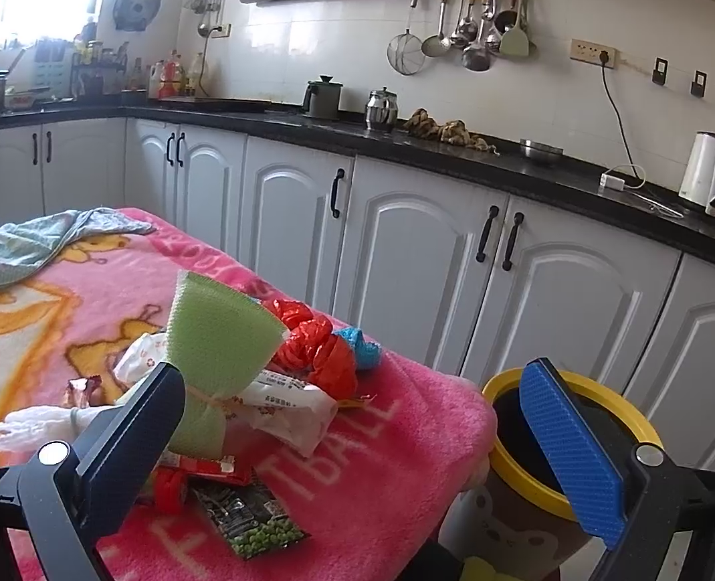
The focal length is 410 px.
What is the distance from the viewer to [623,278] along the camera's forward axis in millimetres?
706

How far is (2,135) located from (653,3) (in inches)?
92.74

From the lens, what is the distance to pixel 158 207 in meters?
1.530

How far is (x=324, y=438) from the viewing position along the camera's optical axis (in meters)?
0.329

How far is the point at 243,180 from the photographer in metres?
1.207

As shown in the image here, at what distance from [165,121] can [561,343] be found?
1.503 metres

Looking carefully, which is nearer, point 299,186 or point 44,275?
point 44,275

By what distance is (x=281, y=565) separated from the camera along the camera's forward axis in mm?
214

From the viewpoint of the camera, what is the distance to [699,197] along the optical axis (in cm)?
81.6

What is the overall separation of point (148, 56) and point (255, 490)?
2.450 meters

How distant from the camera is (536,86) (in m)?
1.142

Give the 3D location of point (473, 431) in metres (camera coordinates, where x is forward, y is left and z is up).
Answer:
(0.357, -0.107, -0.132)

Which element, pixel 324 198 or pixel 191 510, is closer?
pixel 191 510

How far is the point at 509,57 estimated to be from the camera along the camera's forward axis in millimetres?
1155

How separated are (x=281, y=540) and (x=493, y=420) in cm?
24.6

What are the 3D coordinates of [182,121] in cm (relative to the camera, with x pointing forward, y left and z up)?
(129.4, 62.8, 59.8)

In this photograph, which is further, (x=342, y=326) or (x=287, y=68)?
(x=287, y=68)

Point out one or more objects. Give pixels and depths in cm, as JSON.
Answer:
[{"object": "white wrapper", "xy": [291, 407], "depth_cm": 28.4}, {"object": "yellow-rimmed bin", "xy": [522, 491], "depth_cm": 34.7}, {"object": "green pea packet", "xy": [254, 521], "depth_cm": 22.2}, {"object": "red crinkled bag", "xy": [318, 344], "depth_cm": 32.8}, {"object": "green sponge cloth", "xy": [214, 341], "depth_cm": 26.5}]
